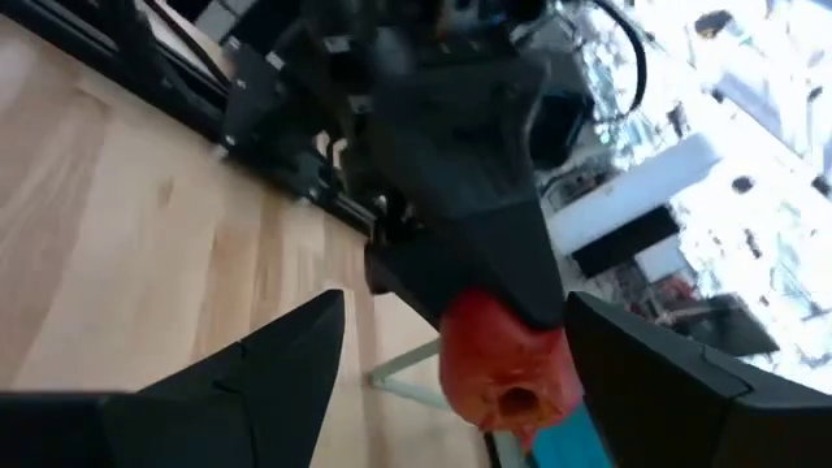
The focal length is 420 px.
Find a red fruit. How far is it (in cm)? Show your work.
Location: (512, 389)
Opposite edges: (441, 341), (578, 405)
Size in pixels = sqrt((578 - 441)**2 + (405 - 341)**2) = 151 px
Real size ~ 4.2 cm
Distance = focal length * real size / size in pixels = 420 * 4.2 / 151 = 11.7 cm
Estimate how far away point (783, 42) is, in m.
3.363
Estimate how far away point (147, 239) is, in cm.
31.8
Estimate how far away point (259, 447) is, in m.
0.063
